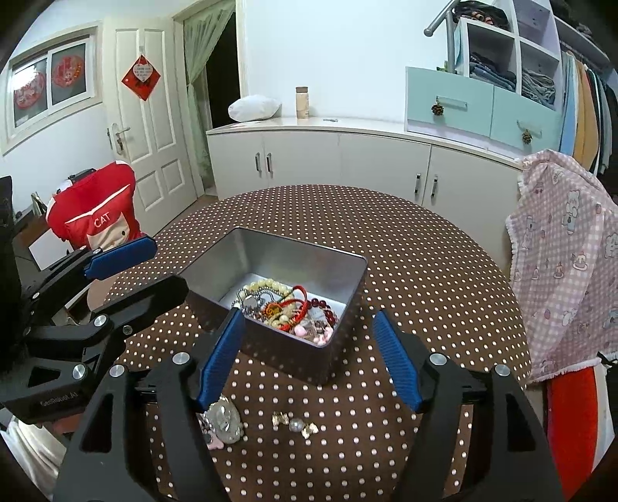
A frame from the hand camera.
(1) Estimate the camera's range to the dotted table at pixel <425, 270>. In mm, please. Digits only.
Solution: 273
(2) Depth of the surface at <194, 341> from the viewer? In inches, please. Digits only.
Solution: 8.1
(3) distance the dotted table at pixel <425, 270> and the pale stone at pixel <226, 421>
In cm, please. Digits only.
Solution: 26.8
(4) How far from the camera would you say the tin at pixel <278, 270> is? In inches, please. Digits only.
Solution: 10.0
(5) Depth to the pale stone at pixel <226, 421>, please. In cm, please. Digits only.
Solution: 13.8
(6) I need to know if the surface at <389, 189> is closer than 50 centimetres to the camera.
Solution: No
